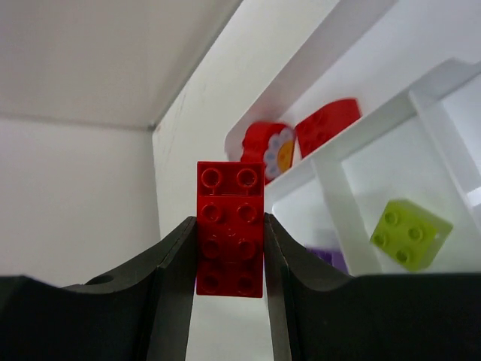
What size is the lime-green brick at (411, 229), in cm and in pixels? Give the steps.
Actual size ≈ 3.5 cm
Endpoints: (394, 260), (423, 209)
Apparent size = sqrt((423 - 394)^2 + (260 - 209)^2) = 59 px
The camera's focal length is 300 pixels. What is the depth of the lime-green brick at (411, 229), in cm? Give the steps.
Depth = focal length * actual size / apparent size = 300 * 3.5 / 59 = 17.8 cm
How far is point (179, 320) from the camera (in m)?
0.098
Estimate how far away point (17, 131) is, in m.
0.627
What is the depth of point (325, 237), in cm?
24.9
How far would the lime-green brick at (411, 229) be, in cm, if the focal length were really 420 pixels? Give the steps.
Depth = focal length * actual size / apparent size = 420 * 3.5 / 59 = 24.9 cm
